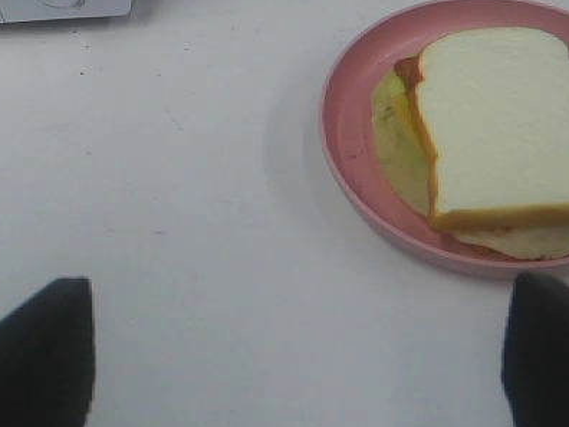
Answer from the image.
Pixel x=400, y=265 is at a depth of 40cm.
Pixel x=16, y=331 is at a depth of 10cm.
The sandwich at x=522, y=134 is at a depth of 38cm.
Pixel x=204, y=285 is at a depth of 40cm.
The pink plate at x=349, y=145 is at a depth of 43cm.
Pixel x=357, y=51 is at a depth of 46cm.
